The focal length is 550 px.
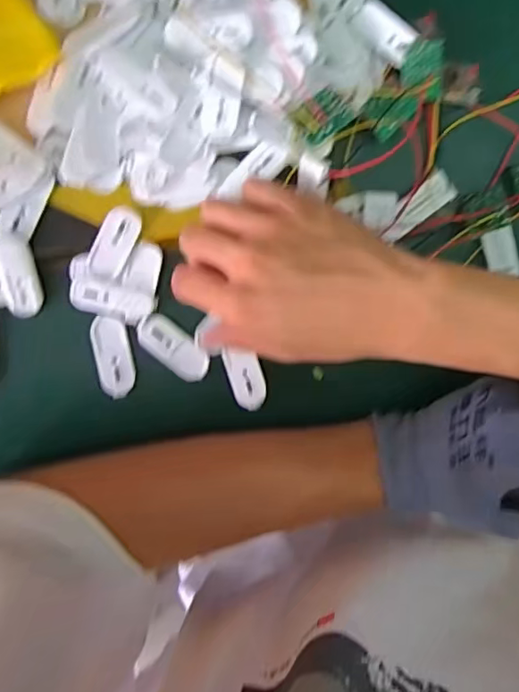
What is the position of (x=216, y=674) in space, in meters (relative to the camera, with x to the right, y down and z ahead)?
(-0.015, 0.145, 0.287)

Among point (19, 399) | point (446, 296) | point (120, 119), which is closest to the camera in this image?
point (446, 296)

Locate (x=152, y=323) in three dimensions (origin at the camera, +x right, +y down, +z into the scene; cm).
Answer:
(-6.3, -1.8, 35.6)

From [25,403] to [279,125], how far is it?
22.7 cm

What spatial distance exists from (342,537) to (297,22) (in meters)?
0.321

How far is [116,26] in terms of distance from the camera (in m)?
0.297

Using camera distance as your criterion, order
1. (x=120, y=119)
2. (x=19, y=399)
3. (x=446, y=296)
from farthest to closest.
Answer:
(x=19, y=399)
(x=120, y=119)
(x=446, y=296)

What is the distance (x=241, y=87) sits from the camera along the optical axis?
29.2 cm

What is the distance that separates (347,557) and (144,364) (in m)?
0.176

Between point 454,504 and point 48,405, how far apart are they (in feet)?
0.812

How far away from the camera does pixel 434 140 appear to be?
0.325 meters

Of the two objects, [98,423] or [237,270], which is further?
[98,423]

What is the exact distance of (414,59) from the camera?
30.1 cm

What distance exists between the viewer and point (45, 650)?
0.260 meters

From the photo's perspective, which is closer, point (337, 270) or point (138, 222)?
point (337, 270)

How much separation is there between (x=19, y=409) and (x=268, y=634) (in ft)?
0.636

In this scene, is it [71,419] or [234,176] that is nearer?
[234,176]

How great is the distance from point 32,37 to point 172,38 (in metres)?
0.075

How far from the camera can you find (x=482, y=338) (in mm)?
260

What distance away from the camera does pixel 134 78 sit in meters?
0.298

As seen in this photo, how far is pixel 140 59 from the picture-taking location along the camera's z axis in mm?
293

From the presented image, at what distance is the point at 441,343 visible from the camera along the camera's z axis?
267mm

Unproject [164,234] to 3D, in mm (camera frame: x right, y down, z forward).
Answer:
(-55, -71, 336)
